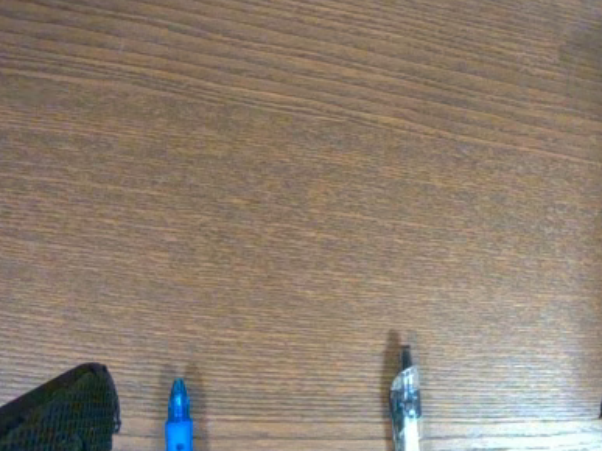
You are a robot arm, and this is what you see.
[request] With depth held fixed, what translation aligns the gripper with the blue pen @ [178, 412]?
[reply] 81 millimetres left, 100 millimetres down
[request] How much more must the gripper move forward for its fingers to be level with the blue pen @ [178, 412]?
[reply] 84 millimetres
